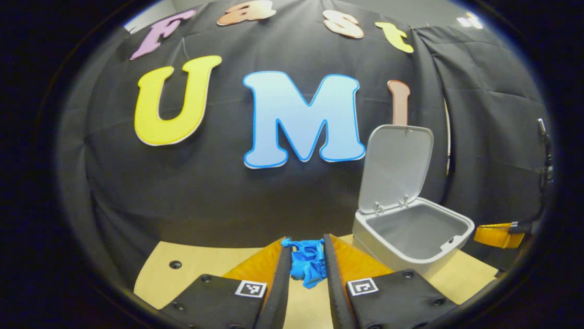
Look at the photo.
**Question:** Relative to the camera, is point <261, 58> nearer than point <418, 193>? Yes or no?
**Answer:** No

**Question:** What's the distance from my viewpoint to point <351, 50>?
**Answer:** 0.496 m

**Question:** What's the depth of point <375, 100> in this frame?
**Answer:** 0.552 m

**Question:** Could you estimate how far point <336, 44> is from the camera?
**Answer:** 0.481 m

